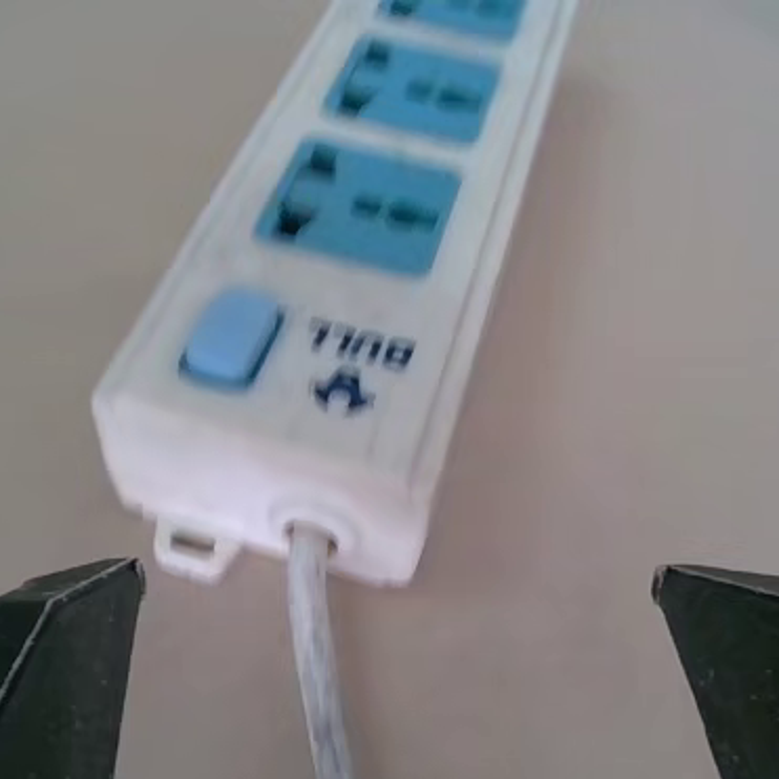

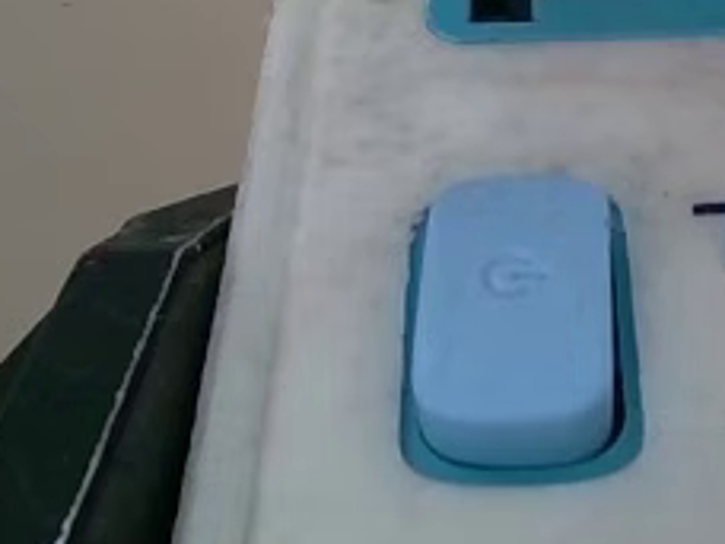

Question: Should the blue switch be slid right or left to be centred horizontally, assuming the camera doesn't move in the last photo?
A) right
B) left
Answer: B)

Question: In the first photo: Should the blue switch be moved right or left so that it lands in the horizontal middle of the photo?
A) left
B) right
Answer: B)

